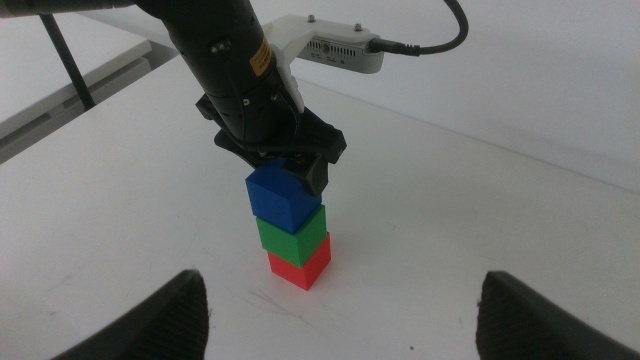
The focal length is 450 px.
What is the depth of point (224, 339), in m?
0.469
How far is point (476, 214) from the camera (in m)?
0.574
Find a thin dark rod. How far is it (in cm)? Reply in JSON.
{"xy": [54, 34], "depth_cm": 70.5}
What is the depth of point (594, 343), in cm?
8.1
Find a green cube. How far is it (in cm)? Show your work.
Location: (292, 246)
Opposite edges: (262, 245), (326, 232)
Apparent span = sqrt((326 - 262)^2 + (245 - 232)^2) = 65 px
Physical span ≈ 6.8 cm
Distance = focal length * physical span / apparent span = 450 * 6.8 / 65 = 47.1 cm
